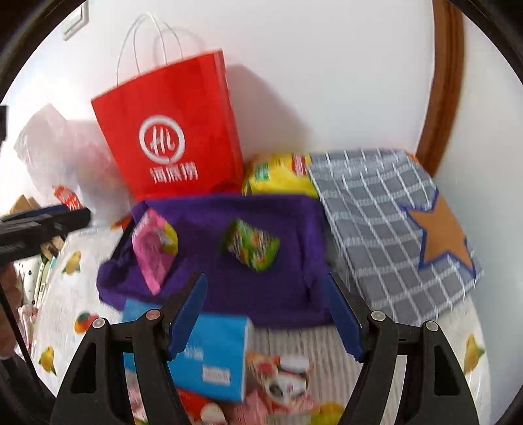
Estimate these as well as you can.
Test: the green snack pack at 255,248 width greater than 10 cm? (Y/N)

N

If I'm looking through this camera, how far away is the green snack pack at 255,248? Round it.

26 cm

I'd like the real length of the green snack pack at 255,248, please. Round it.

8 cm

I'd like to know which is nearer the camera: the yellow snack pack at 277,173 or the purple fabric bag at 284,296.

the purple fabric bag

